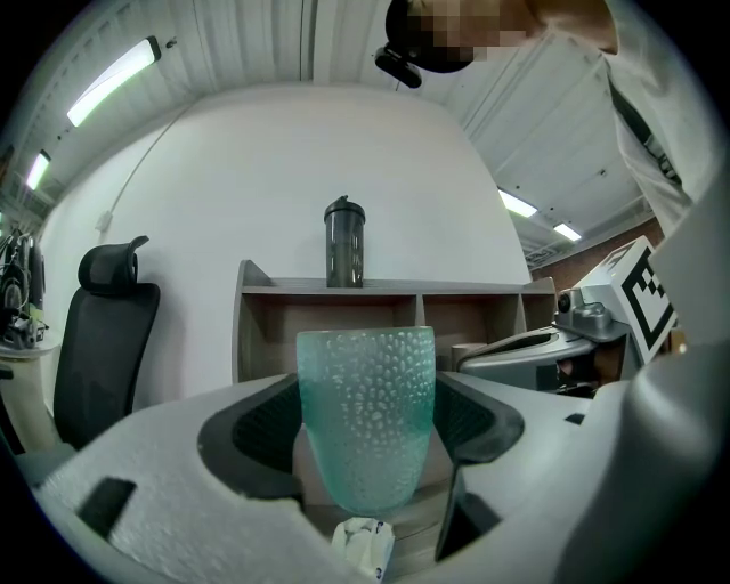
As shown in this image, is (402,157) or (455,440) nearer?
(455,440)

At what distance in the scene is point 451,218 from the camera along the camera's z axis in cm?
54.0

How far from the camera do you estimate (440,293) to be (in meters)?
0.31

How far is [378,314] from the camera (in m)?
0.41

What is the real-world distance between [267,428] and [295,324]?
1.056ft

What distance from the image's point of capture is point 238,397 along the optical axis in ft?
0.20

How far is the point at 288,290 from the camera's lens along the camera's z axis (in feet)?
0.84

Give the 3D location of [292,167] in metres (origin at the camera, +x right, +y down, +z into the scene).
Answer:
(-0.244, -0.413, 0.474)

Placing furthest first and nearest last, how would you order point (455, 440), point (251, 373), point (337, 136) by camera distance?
1. point (337, 136)
2. point (251, 373)
3. point (455, 440)

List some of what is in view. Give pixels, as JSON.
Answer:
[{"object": "pale green dimpled glass cup", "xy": [366, 418]}]

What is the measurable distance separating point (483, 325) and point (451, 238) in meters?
0.29

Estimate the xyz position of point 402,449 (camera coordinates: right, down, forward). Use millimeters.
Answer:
(22, 97, 82)

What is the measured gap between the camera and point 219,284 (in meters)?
0.35

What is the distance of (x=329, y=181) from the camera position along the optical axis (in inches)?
18.95

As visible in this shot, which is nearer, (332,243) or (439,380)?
(439,380)

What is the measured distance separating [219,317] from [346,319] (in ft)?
1.01

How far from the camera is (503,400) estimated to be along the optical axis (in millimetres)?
55

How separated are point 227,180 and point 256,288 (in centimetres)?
49.3
